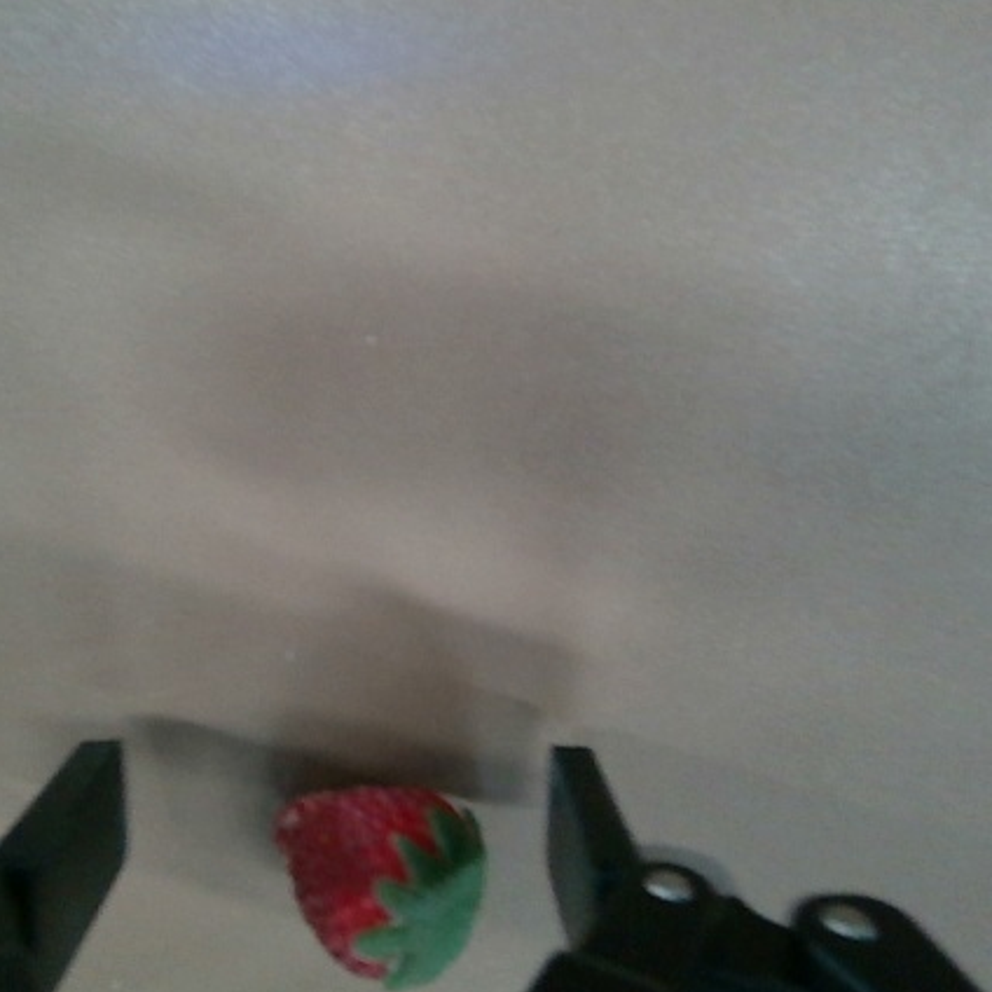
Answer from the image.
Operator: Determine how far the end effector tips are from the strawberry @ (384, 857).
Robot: About 2.6 cm.
